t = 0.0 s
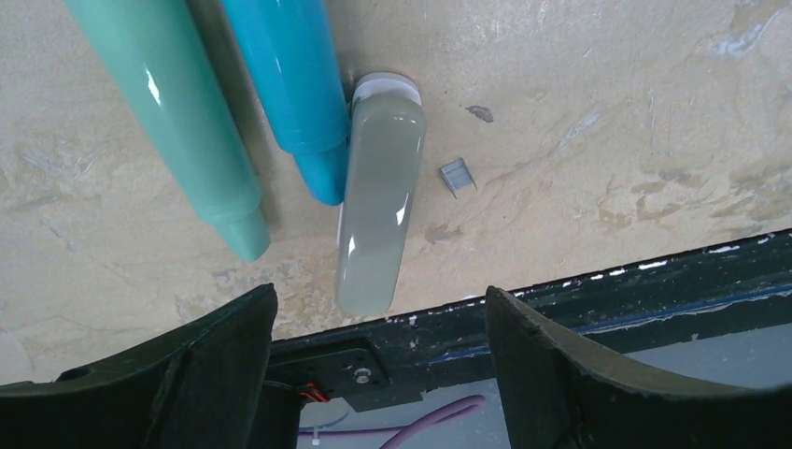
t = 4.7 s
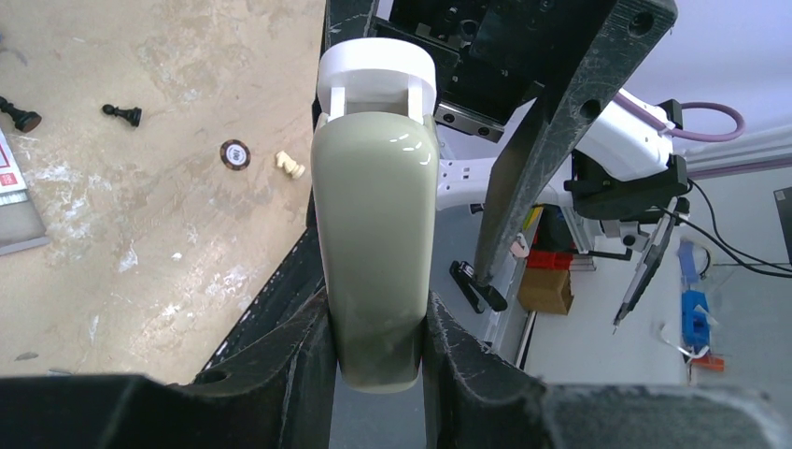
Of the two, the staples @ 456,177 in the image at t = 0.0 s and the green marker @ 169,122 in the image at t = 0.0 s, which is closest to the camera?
the green marker
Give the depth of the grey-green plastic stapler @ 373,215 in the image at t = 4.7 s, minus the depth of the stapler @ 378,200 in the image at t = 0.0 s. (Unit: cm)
-7.3 centimetres
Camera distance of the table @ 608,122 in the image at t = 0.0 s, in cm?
~19.4 centimetres
